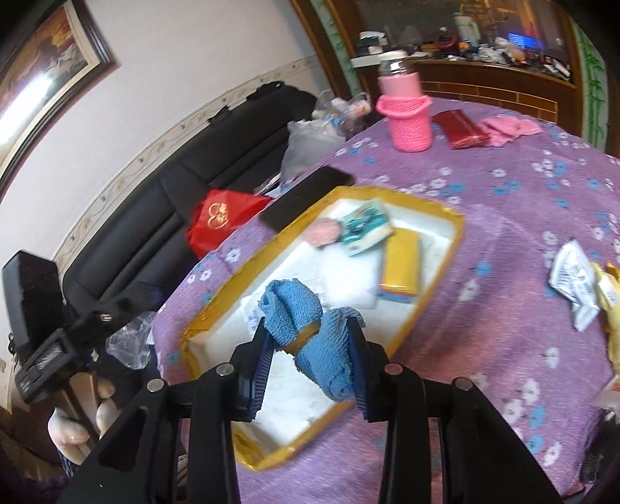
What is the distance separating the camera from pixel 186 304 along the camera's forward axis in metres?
0.323

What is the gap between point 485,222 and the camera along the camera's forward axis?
0.220 meters

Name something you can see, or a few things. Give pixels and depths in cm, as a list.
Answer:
- shallow white tray [456, 232]: 19.2 cm
- rolled blue cloth [310, 330]: 10.5 cm
- purple flowered tablecloth [504, 330]: 14.9 cm

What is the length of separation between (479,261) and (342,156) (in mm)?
313

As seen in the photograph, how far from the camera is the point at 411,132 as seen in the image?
33.4 centimetres

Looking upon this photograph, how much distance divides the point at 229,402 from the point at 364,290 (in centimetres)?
17.9

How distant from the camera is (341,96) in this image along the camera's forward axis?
4.280 feet

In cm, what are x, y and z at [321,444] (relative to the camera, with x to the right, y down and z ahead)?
(1.0, 14.9, 15.1)

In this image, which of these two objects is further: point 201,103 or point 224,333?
point 201,103

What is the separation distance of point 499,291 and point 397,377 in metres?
0.178

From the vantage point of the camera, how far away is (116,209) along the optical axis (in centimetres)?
92.5

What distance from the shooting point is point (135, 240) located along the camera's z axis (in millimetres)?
884

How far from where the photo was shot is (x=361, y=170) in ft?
1.224

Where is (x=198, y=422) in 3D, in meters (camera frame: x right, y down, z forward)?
(-0.031, 0.045, 0.050)

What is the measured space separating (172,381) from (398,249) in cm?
30.7

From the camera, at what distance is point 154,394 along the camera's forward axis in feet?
0.189

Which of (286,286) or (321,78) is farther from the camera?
(321,78)

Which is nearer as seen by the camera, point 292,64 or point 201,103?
point 201,103
